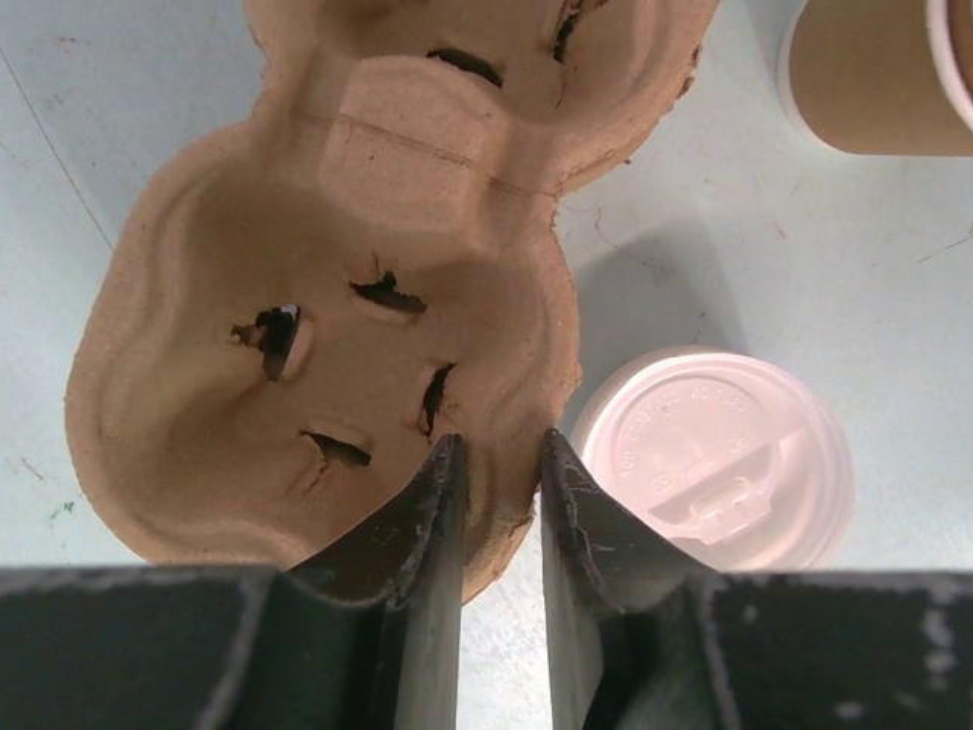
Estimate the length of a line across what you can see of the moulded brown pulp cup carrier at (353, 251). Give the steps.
True span ≈ 9.4 cm
Edge pixels: (153, 179), (576, 332)
Span in the image = √((576 − 153)² + (332 − 179)²) = 450 px
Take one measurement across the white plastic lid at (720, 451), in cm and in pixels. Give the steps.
True span ≈ 9.6 cm
Edge pixels: (615, 376), (841, 537)
Span in the image = √((841 − 615)² + (537 − 376)²) = 277 px
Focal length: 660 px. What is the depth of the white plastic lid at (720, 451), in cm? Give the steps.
Distance = focal length × true span ÷ span in the image = 660 × 9.6 ÷ 277 = 22.9 cm
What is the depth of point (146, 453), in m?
0.147
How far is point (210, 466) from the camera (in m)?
0.157
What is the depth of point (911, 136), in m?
0.194
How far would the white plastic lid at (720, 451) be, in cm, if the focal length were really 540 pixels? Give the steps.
Distance = focal length × true span ÷ span in the image = 540 × 9.6 ÷ 277 = 18.7 cm
